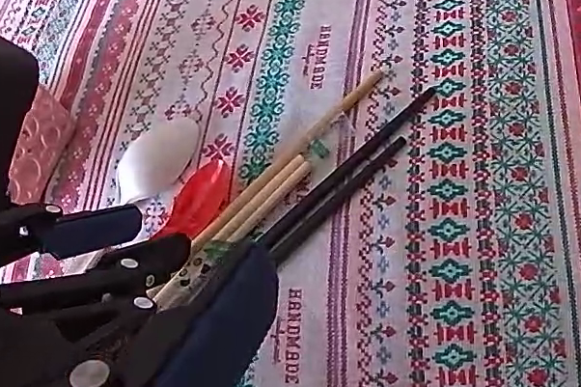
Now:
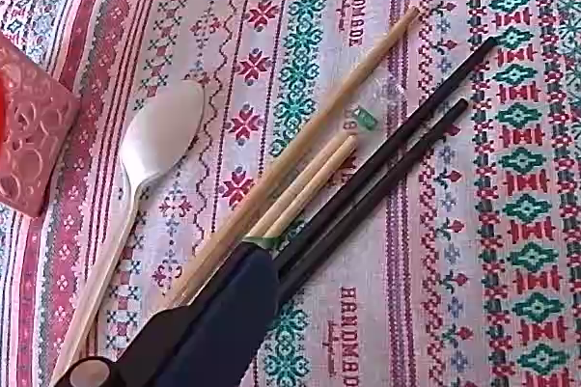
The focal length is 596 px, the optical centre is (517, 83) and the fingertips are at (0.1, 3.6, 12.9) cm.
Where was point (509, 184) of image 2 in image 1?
[434, 209]
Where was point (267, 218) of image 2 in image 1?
[231, 227]
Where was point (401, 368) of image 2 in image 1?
[335, 358]
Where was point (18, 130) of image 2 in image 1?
[22, 141]
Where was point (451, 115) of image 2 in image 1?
[391, 150]
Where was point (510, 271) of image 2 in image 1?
[430, 282]
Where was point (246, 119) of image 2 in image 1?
[220, 145]
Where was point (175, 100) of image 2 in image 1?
[173, 134]
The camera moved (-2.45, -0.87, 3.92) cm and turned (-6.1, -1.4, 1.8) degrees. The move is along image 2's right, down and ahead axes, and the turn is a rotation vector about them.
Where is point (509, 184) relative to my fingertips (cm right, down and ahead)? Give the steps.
Same point in image 1: (434, 209)
Lens distortion: small
Without the rotation = (434, 209) rotated by (6.1, 1.4, -1.8) degrees = (453, 146)
Parallax in x = 453 - 509 = -56 px
Pixels from centre = 453 - 517 = -64 px
Depth = (focal length * move right - pixels from centre * move ahead) / parallax = (596 * (-2.45) - (-64) * 3.92) / (-56) = (-1460.2 - (-250.88)) / (-56) = -1209.32 / (-56) = 21.6 cm
Right of the camera = (x - centre x) * depth / focal length = (509 - 517) * 21.6 / 596 = -0.3 cm
Down from the camera = (y - centre y) * depth / focal length = (184 - 83) * 21.6 / 596 = 3.7 cm
From the fingertips = (right, down, depth) - fingertips = (-0.3, 3.7, 21.6) - (0.1, 3.6, 12.9) = (-0.4, 0.1, 8.7) cm
Between the fingers? no
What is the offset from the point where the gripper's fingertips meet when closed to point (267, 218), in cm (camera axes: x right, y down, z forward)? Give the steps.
Same point in image 1: (231, 227)
Lens distortion: too large to triangulate
Depth by eye: about 20.8 cm
Right of the camera: about -9.5 cm
Down from the camera: about 5.1 cm
From the fingertips = (right, down, depth) - fingertips = (-9.5, 5.1, 20.8) - (0.1, 3.6, 12.9) = (-9.6, 1.5, 7.9) cm
Between the fingers? no
